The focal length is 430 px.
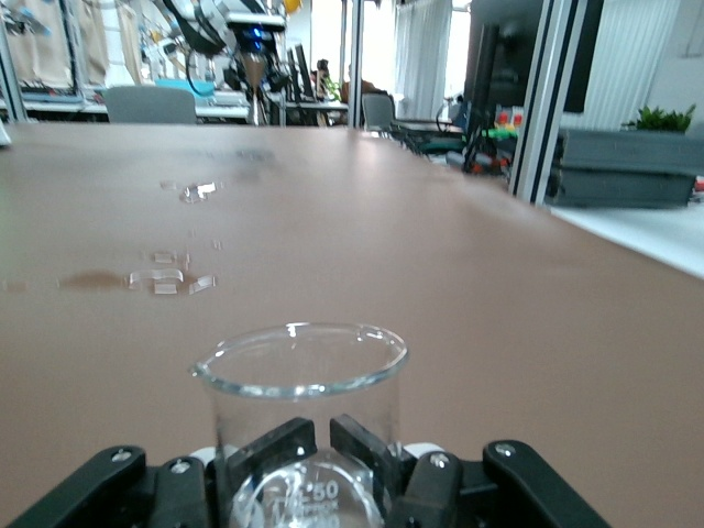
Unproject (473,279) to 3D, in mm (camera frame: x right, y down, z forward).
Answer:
(109, 13, 391)

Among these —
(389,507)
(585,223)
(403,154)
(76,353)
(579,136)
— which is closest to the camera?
(389,507)

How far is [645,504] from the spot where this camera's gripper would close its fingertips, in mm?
145

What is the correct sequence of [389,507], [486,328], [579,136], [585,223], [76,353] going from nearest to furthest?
[389,507] → [76,353] → [486,328] → [585,223] → [579,136]

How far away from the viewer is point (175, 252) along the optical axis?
42.1cm

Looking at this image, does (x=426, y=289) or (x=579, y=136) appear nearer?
(x=426, y=289)

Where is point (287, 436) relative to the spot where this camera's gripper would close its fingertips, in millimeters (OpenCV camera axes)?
(-5, -20, -65)

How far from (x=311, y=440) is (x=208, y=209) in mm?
514

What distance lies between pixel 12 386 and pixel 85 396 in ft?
0.14

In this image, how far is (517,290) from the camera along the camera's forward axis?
1.230 ft

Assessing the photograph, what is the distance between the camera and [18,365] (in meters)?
0.25

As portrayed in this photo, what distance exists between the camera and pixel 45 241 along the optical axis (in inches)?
16.97

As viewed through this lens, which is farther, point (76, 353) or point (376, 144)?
point (376, 144)

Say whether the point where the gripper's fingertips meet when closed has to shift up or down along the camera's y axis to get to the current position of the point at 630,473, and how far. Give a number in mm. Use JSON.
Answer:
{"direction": "down", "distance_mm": 38}

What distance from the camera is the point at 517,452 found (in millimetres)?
103

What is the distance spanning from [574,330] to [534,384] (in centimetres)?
8.5

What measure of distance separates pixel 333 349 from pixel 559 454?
13.9 centimetres

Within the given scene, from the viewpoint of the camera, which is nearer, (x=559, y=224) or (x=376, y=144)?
(x=559, y=224)

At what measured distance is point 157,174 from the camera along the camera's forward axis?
753 mm

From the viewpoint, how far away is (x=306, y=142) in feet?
4.06

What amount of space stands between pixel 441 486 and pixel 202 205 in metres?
0.55

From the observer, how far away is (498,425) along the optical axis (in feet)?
0.73

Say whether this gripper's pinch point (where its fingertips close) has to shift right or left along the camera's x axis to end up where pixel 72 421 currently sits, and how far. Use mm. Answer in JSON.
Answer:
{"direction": "left", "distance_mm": 130}

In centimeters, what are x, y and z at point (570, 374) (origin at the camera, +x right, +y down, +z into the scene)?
(13.6, 6.9, 26.6)

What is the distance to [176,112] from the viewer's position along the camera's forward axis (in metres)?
2.30

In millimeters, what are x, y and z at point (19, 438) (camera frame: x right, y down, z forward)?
(-159, 82, 200)

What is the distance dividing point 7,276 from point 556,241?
1.810ft
